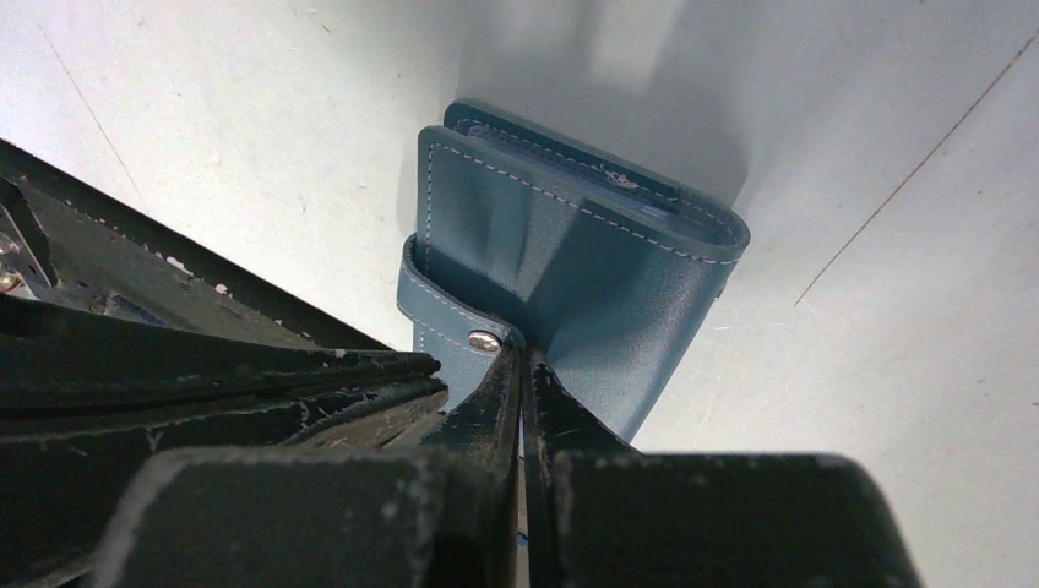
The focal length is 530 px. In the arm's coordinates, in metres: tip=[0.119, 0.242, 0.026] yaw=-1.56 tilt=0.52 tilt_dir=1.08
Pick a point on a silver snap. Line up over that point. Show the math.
Silver snap: at (485, 342)
Going straight down, the gripper lands at: (544, 326)
Offset right in the picture ≈ -0.009 m
Offset up in the picture ≈ 0.006 m, ignoring height (the point only appears below the landing spot because of the viewpoint)
Picture right, in the arm's axes = (cos(yaw), sin(yaw)) = (cos(-1.56), sin(-1.56)) = (0.011, -1.000)
Picture up, in the arm's axes = (-sin(yaw), cos(yaw)) = (1.000, 0.011)
Move = offset right × picture right + offset up × picture up = -0.009 × (0.011, -1.000) + 0.006 × (1.000, 0.011) = (0.006, 0.009) m
Target = tip + move = (0.119, 0.242) + (0.006, 0.009) = (0.125, 0.251) m
Distance to move = √(0.006² + 0.009²) = 0.011 m
Lined up before the move (within 0.02 m)? 0.011 < 0.02, so yes
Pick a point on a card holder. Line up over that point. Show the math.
Card holder: at (571, 254)
Going straight down, the gripper lands at: (544, 326)
Offset right in the picture ≈ 0.013 m
Offset up in the picture ≈ 0.040 m
Picture right, in the arm's axes = (cos(yaw), sin(yaw)) = (cos(-1.56), sin(-1.56)) = (0.011, -1.000)
Picture up, in the arm's axes = (-sin(yaw), cos(yaw)) = (1.000, 0.011)
Move = offset right × picture right + offset up × picture up = 0.013 × (0.011, -1.000) + 0.040 × (1.000, 0.011) = (0.040, -0.013) m
Target = tip + move = (0.119, 0.242) + (0.040, -0.013) = (0.159, 0.229) m
Distance to move = √(0.040² + (-0.013)²) = 0.042 m
Lined up before the move (within 0.02 m)? 0.042 ≥ 0.02, so no
